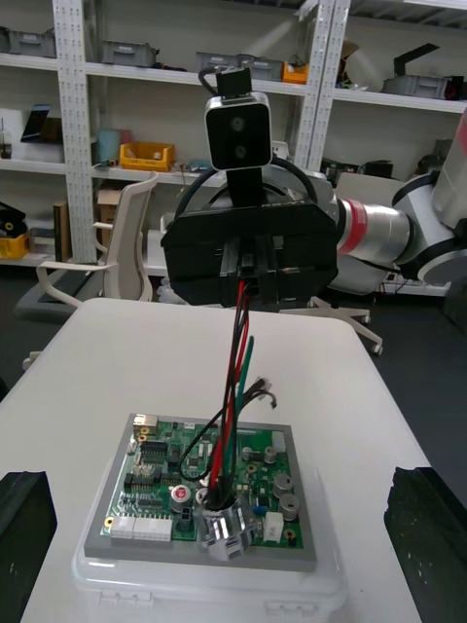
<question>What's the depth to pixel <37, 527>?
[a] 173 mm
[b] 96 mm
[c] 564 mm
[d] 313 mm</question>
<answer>b</answer>
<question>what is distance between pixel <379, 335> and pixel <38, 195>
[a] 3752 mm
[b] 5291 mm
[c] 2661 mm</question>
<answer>c</answer>
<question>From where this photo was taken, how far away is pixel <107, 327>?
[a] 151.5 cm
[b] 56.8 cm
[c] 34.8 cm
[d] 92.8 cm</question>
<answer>d</answer>
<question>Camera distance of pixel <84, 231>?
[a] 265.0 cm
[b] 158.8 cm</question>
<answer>a</answer>
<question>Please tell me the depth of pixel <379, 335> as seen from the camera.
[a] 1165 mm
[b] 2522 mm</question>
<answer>b</answer>
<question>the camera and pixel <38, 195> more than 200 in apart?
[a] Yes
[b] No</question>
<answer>b</answer>
